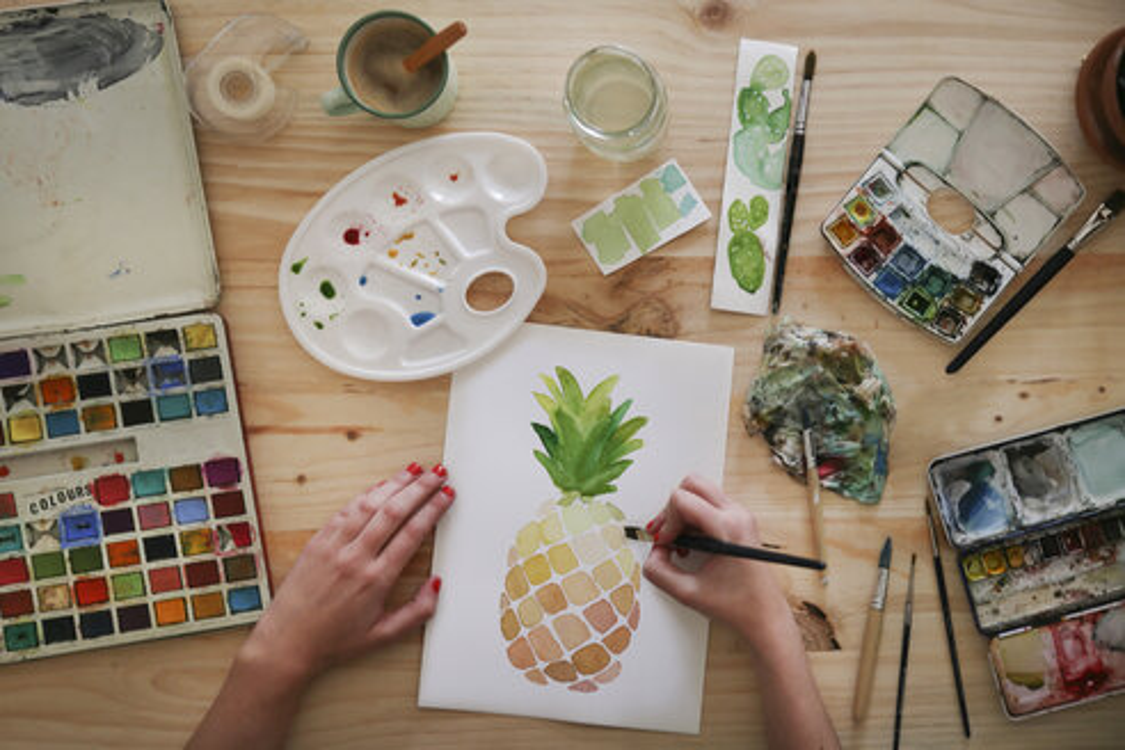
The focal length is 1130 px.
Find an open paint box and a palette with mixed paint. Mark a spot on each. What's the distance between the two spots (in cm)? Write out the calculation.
Open paint box: pixel (952, 170), depth ≈ 86.1 cm
Palette with mixed paint: pixel (415, 257), depth ≈ 86.5 cm
Gap across the image ≈ 41.4 cm
Depth gap = 86.5 − 86.1 = 0.4 cm
Total distance = √(gap across the image² + depth gap²) = √(41.4² + 0.4²) = 41.4 cm
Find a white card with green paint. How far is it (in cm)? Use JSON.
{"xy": [755, 177], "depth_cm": 86.5}
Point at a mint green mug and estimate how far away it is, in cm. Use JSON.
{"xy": [389, 74], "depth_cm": 83.4}
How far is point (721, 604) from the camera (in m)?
0.84
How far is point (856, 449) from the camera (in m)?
0.85
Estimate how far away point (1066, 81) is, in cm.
86.9
